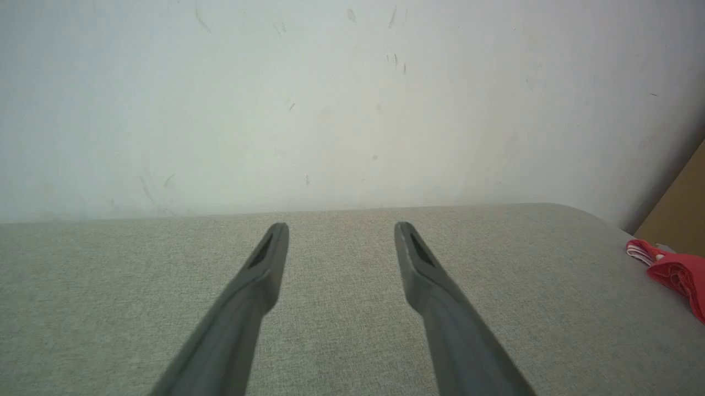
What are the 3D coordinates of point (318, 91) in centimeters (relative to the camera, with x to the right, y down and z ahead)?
(-5.1, -15.4, 42.1)

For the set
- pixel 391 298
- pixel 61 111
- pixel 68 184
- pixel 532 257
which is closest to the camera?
pixel 391 298

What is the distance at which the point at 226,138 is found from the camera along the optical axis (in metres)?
0.43

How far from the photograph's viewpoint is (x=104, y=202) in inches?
16.98

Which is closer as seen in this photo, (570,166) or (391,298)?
(391,298)

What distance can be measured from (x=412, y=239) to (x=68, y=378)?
0.23m

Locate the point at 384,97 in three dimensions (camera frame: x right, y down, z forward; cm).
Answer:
(5.6, -15.6, 45.1)

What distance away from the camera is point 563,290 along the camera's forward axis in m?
0.26

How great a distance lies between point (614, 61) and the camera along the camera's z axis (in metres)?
0.53

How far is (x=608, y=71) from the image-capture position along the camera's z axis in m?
0.54

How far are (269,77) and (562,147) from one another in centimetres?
64.7

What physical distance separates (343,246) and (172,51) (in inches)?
13.46

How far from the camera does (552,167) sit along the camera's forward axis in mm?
638

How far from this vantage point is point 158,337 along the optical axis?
0.18 m

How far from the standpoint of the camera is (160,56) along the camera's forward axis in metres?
0.35

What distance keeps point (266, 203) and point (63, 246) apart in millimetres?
273

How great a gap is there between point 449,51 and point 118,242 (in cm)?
52.0

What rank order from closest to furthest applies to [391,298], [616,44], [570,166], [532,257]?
1. [391,298]
2. [532,257]
3. [616,44]
4. [570,166]

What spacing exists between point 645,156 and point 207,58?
108.8cm

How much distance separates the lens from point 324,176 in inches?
19.62

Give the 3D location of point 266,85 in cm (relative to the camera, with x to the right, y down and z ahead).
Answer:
(-12.5, -15.6, 40.0)

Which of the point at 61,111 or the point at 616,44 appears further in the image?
the point at 616,44

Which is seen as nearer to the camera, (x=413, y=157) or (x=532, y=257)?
(x=532, y=257)
